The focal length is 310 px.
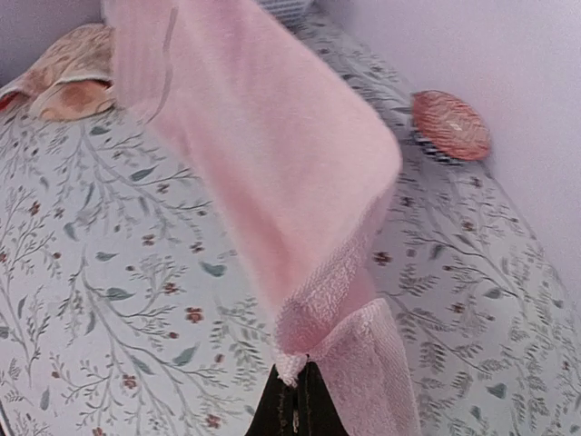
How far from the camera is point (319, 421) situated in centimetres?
6.0

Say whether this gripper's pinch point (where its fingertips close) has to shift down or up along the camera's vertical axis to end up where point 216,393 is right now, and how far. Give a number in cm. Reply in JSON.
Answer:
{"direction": "down", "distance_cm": 11.1}

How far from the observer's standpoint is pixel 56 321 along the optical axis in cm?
25.1

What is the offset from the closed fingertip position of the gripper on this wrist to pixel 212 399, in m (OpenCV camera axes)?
(-0.074, 0.116, 0.151)

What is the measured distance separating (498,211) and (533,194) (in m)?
0.057

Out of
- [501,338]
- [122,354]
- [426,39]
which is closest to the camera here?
[122,354]

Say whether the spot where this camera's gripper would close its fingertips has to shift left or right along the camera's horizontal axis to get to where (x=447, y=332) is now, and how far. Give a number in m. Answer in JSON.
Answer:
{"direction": "right", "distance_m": 0.166}

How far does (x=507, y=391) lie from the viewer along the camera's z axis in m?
0.260

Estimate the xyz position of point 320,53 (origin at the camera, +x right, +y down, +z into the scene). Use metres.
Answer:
(0.047, -0.265, 0.455)

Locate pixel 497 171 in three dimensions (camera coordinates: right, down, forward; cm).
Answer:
(29.5, -6.4, 37.3)

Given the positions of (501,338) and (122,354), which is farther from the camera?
(501,338)

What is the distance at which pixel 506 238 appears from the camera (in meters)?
0.345

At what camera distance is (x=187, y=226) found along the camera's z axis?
1.025 ft

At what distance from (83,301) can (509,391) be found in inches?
19.25

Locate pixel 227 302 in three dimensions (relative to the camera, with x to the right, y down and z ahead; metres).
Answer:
(-0.062, 0.082, 0.285)

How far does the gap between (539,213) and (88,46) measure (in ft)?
2.517

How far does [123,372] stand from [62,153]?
0.295 metres

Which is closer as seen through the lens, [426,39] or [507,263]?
[507,263]

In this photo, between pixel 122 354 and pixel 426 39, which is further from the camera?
pixel 426 39

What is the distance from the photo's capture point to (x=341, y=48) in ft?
1.534

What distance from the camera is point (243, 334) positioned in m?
0.273

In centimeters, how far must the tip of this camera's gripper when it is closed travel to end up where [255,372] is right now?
19.3

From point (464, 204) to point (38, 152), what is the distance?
0.591 m

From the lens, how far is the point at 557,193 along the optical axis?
296 millimetres

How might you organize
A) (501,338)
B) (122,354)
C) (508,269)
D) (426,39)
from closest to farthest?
1. (122,354)
2. (501,338)
3. (508,269)
4. (426,39)

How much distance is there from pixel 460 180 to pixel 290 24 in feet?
1.240

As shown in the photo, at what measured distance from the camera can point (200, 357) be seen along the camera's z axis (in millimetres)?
259
